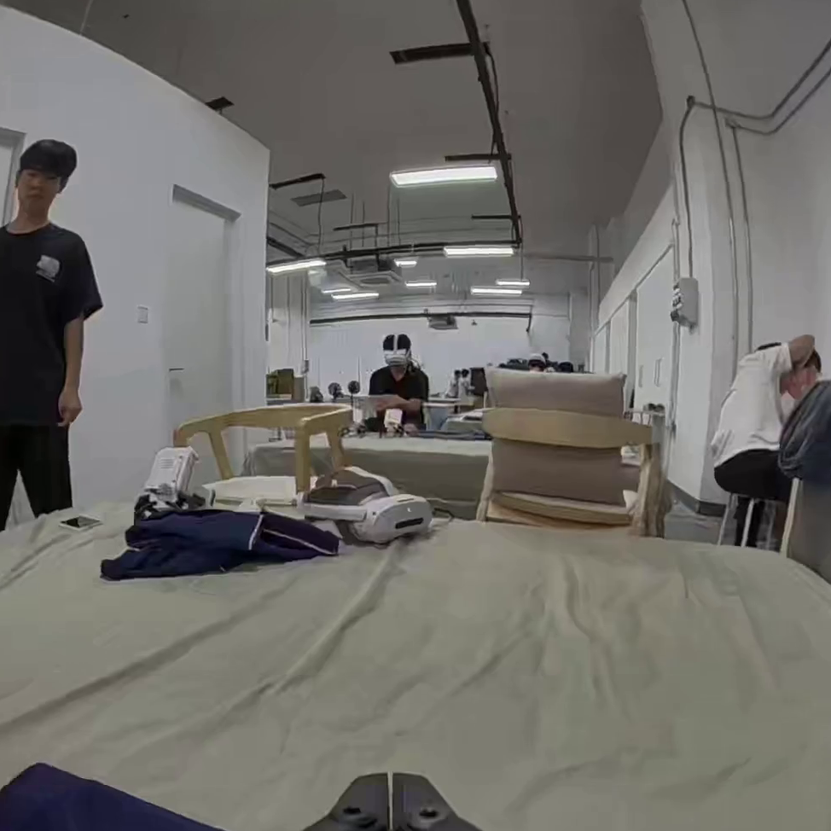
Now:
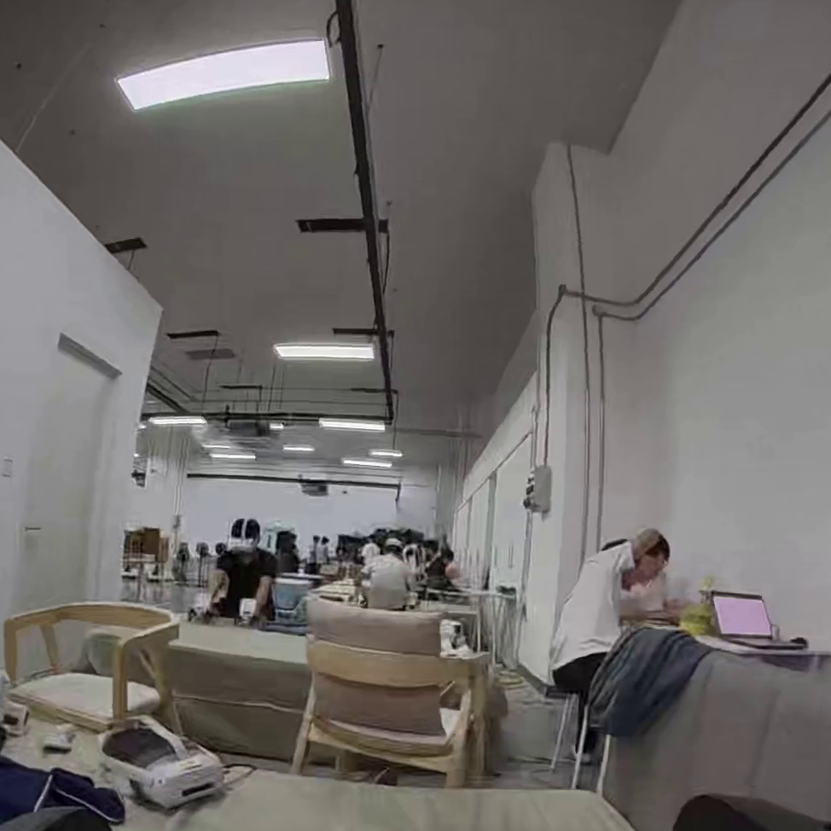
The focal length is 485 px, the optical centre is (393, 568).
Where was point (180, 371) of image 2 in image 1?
[291, 217]
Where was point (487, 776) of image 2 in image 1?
hidden
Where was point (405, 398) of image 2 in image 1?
[531, 224]
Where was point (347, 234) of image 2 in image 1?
[451, 59]
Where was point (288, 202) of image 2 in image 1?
[381, 36]
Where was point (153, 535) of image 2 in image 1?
[287, 376]
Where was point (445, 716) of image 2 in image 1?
[625, 491]
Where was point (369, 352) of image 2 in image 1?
[491, 174]
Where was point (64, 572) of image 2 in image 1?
[211, 408]
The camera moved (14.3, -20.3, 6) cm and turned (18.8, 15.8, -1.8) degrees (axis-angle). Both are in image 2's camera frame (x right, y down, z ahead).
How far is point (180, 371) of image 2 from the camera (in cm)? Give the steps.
Same point in image 1: (291, 217)
Lens distortion: too large to triangulate
Depth: about 899.2 cm
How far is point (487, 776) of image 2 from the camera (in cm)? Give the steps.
Same point in image 1: hidden, so can't triangulate
Depth: about 210.0 cm
